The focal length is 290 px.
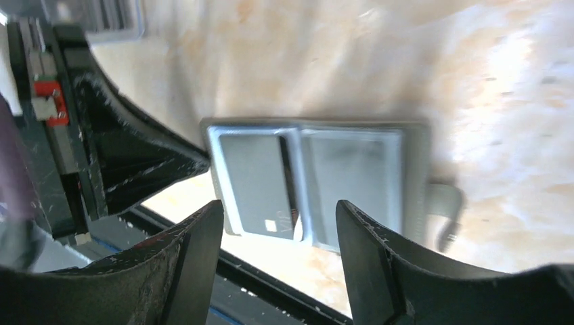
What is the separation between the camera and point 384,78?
0.521 feet

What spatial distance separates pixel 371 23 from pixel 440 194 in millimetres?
106

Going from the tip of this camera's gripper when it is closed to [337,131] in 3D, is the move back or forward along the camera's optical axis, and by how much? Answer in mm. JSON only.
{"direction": "forward", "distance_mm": 28}

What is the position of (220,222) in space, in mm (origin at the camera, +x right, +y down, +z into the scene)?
(-32, 27, 138)

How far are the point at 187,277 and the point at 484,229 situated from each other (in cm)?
17.1

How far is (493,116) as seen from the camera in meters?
0.146

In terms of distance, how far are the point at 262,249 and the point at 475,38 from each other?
0.702 feet

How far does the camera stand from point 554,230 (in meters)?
0.158

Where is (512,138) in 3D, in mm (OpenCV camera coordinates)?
(115, -13, 147)

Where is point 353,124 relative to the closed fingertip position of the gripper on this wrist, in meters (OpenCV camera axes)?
(0.044, -0.045, 0.028)

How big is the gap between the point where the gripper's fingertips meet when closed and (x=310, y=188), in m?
0.054

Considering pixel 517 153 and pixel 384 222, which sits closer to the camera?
pixel 517 153

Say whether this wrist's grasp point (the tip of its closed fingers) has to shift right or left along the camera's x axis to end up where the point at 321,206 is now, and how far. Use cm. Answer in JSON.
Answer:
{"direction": "right", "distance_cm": 2.7}

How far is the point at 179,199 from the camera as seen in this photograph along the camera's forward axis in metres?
0.275

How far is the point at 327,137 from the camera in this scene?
0.589 feet

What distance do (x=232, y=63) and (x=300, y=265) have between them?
6.66 inches

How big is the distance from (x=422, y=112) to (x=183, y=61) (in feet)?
0.526

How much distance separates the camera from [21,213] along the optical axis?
0.150 m

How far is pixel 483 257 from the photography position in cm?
18.1

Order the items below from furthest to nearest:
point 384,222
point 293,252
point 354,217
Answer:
point 293,252, point 384,222, point 354,217

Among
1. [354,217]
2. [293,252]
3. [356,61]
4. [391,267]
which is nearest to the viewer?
[391,267]

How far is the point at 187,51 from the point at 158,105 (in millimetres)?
57

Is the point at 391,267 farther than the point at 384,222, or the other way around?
the point at 384,222

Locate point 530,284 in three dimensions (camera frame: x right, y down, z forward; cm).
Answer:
(3.1, 1.5, 3.7)

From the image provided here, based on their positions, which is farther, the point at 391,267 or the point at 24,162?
the point at 24,162

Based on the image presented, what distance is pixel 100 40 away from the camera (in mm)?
204

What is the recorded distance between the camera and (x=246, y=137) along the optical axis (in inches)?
7.84
